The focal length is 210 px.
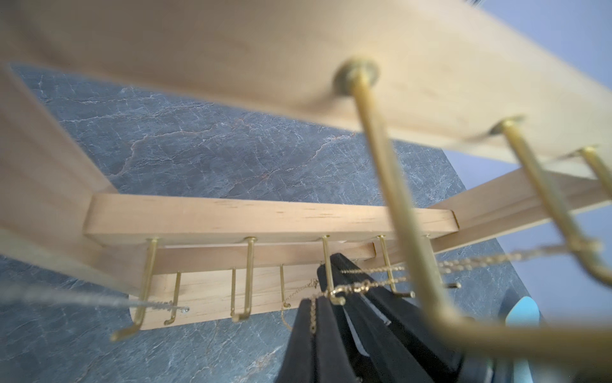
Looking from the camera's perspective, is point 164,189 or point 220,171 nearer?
point 164,189

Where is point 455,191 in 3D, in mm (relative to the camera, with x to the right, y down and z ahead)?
(337, 7, 492)

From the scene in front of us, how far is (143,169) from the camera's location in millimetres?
264

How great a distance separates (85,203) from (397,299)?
0.150 m

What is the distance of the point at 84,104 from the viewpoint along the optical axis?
0.270 m

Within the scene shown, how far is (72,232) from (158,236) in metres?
0.024

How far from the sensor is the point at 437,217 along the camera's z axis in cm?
14.8

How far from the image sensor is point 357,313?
112 mm

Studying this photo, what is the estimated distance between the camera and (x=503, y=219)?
5.14 inches

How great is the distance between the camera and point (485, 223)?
0.139 metres

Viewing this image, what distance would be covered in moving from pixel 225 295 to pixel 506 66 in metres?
0.263

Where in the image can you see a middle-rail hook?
(335, 299)

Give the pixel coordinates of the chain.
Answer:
[360,285]

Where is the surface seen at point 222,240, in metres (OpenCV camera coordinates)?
(-0.041, 0.024, 0.104)

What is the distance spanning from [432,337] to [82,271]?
0.163 meters

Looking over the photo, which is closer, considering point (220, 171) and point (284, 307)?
point (284, 307)

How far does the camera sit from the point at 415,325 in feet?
0.374

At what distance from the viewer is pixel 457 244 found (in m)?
0.153

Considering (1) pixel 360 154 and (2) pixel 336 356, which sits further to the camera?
(1) pixel 360 154
